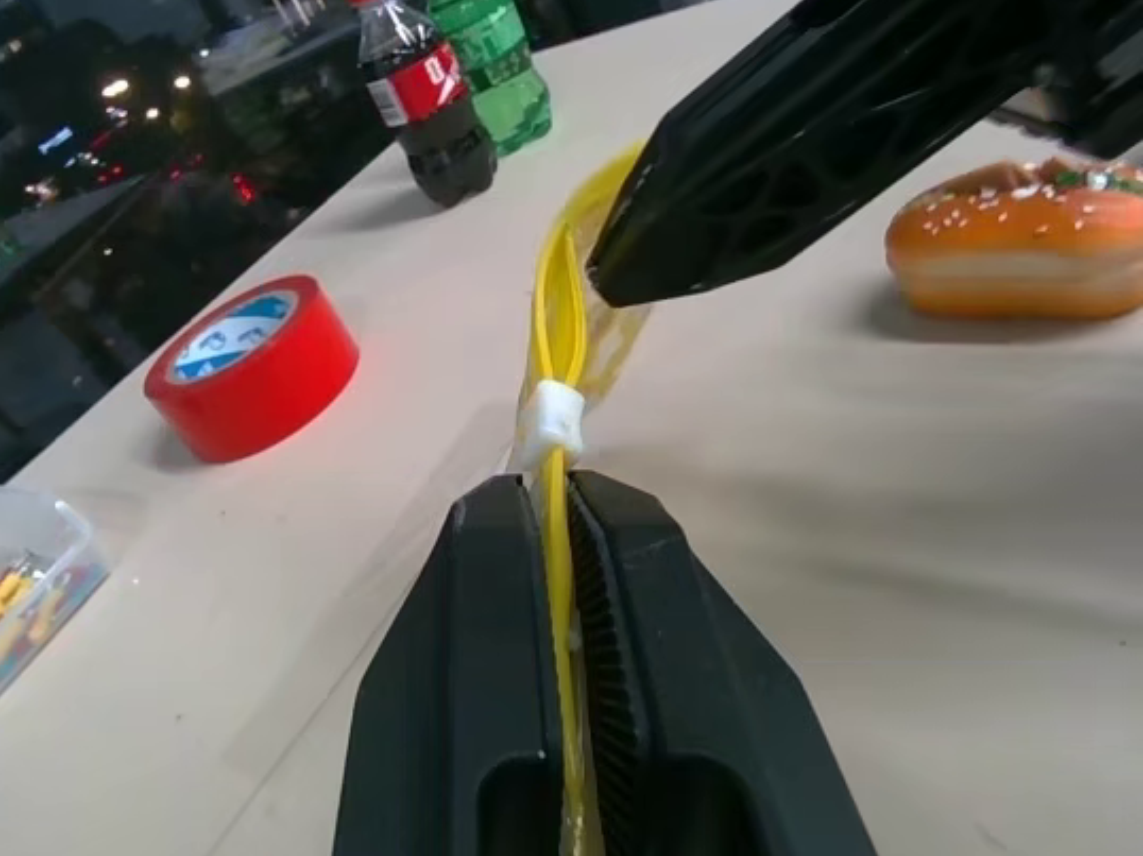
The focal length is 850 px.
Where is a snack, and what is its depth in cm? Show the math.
Pixel: (1008, 241)
Opposite edges: (1014, 164), (1014, 315)
Size in pixels = 315 - 164 = 151 px
Real size ≈ 4.7 cm
Distance from the camera = focal length · real size / size in pixels = 850 · 4.7 / 151 = 26.5 cm
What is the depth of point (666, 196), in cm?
13.1
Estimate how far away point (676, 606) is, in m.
0.07
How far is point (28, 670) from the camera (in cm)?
37.1
